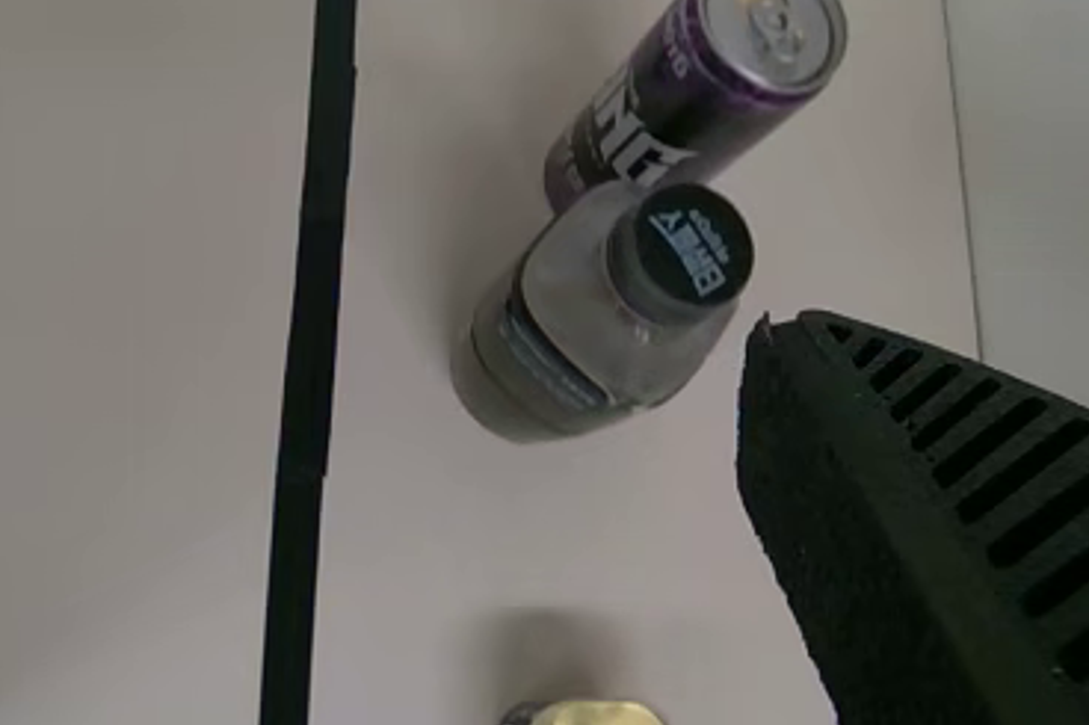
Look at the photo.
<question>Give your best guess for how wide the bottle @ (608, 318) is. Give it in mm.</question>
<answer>65 millimeters</answer>
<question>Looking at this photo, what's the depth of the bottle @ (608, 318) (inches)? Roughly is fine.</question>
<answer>14 inches</answer>
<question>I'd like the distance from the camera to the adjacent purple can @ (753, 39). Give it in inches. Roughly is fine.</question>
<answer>15 inches</answer>
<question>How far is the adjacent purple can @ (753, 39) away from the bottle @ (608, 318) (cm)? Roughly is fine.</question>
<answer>11 centimeters</answer>
